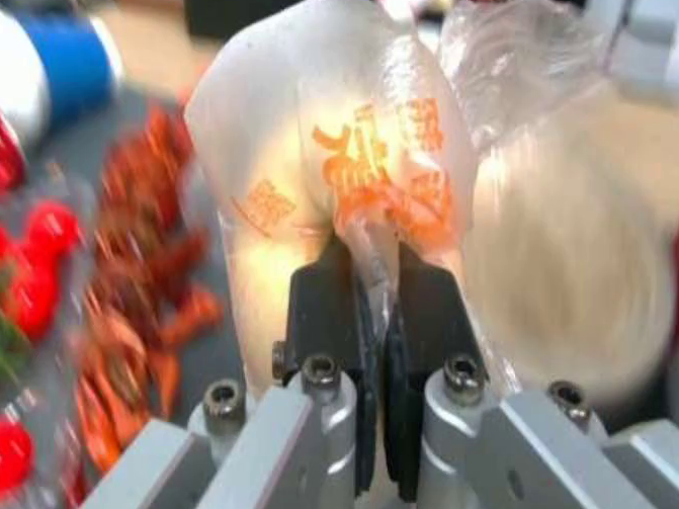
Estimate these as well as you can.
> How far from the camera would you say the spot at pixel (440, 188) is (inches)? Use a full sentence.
In camera coordinates, the spot at pixel (440, 188) has a depth of 5.1 in.
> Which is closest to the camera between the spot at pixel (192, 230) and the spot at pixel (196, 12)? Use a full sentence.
For the spot at pixel (192, 230) versus the spot at pixel (196, 12), closer to the camera is the spot at pixel (192, 230).
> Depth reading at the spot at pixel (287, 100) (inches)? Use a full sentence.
The spot at pixel (287, 100) appears at a camera distance of 5.2 in.
